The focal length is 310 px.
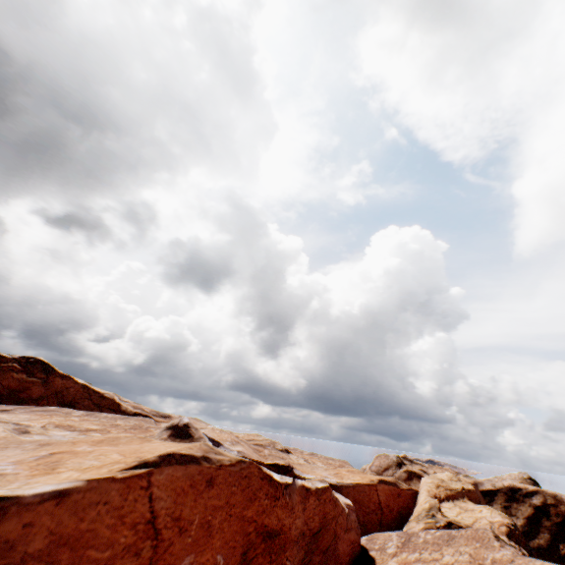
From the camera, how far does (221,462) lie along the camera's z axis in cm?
1269

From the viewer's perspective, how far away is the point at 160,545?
9.90m

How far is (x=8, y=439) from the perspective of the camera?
14864mm

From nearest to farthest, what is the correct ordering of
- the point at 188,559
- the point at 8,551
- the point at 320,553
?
the point at 8,551 → the point at 188,559 → the point at 320,553

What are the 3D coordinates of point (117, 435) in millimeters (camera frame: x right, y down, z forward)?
(-7890, 7470, 15286)

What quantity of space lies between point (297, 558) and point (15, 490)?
14.3m

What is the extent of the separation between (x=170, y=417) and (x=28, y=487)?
57.9 metres

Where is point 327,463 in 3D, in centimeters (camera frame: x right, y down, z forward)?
(950, 3757, 6351)

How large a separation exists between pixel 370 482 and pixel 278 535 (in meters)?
23.8

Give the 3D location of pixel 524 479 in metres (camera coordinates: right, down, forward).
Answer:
(33.84, 27.66, 41.95)

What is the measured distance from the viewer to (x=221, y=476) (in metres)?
12.2

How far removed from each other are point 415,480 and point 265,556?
138ft

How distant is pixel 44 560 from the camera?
7.81 meters

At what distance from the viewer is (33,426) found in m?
18.5

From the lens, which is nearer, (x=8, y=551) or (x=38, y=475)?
(x=8, y=551)

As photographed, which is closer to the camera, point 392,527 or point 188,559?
point 188,559

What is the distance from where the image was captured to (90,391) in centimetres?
4959

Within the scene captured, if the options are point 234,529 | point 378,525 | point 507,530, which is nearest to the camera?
point 234,529

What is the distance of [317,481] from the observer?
19909 mm

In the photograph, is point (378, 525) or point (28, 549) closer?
point (28, 549)

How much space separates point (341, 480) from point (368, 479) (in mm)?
3162

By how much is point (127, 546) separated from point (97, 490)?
196 cm

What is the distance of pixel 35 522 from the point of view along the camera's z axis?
774cm
